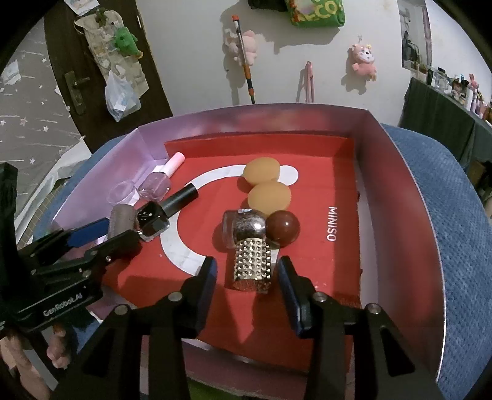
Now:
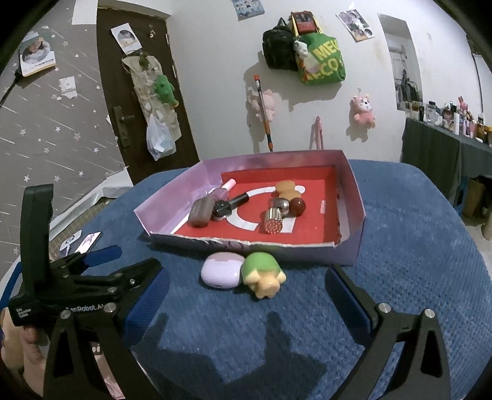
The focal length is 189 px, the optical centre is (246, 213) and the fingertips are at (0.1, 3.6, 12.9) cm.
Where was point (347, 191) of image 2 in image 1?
[379, 189]
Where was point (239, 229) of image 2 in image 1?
[175, 269]
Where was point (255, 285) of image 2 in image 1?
out of view
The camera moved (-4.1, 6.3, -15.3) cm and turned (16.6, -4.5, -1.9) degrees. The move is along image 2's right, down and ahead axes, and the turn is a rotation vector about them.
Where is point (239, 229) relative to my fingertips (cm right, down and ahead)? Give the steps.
Match in image 1: (175, 269)
Lens distortion: small
Corrected for the turn = (175, 269) rotated by (-16.6, 4.5, 1.9) degrees = (180, 331)
Parallax in y = 331 - 229 = 102 px
Pixels from centre = 331 - 213 = 118 px
Depth = (focal length * move down - pixels from centre * move ahead) / parallax = (189 * 6.3 - 118 * (-15.3)) / 102 = (1190.7 - (-1805.4)) / 102 = 2996.1 / 102 = 29.4 cm
Right of the camera = (x - centre x) * depth / focal length = (239 - 246) * 29.4 / 189 = -1.1 cm
Down from the camera = (y - centre y) * depth / focal length = (229 - 213) * 29.4 / 189 = 2.5 cm
Offset = (right, down, depth) - fingertips = (-1.1, 2.5, 29.4) - (0.1, 3.6, 12.9) = (-1.2, -1.1, 16.5) cm
Between the fingers? no
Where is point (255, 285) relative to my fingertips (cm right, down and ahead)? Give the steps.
Match in image 1: out of view, so can't triangulate
Depth ~ 17.7 cm
Right of the camera ~ 0.8 cm
Down from the camera ~ 7.1 cm
Offset = (right, down, depth) - fingertips = (0.8, 7.1, 17.7) - (0.1, 3.6, 12.9) = (0.7, 3.5, 4.8) cm
Between the fingers? no
